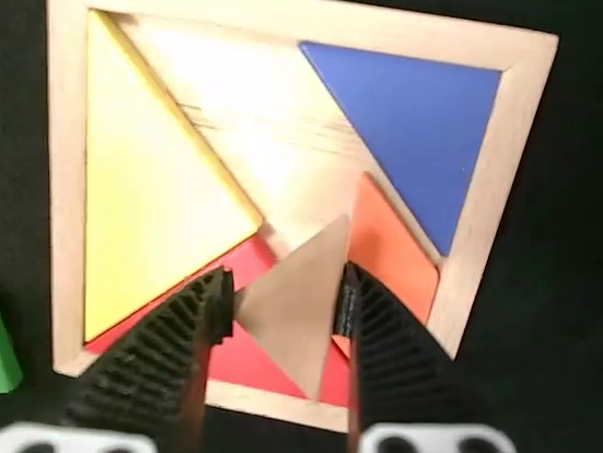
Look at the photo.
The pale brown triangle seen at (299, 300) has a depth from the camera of 118 millimeters.
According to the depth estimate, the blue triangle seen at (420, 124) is 128 millimeters from the camera.
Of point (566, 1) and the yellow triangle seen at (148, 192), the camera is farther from the yellow triangle seen at (148, 192).
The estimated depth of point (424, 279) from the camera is 145 millimeters.
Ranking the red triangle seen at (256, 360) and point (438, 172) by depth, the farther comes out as the red triangle seen at (256, 360).
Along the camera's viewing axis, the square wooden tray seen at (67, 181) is 145 millimeters out.
